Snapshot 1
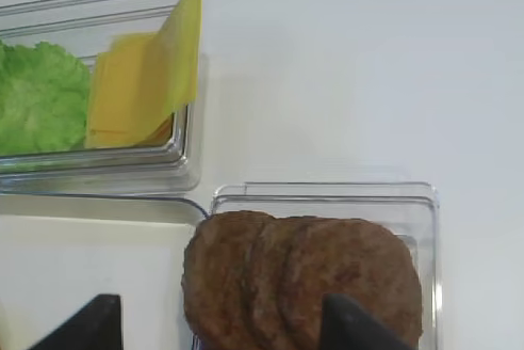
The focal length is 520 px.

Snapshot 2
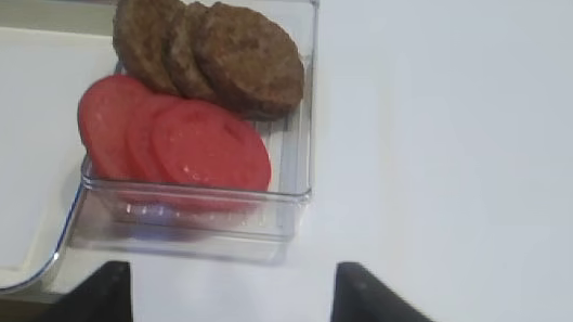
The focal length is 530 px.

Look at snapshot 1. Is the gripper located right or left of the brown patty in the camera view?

left

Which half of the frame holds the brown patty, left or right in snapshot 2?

left

